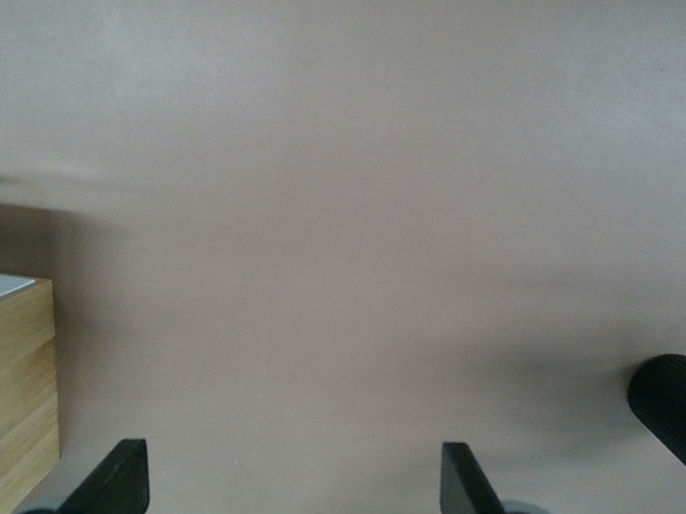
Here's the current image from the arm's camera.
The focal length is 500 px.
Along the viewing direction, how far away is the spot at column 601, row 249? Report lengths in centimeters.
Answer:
It's about 55.6 centimeters away.
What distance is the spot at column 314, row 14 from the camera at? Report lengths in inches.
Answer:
20.1 inches from the camera.
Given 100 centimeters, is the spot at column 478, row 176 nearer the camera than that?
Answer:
yes
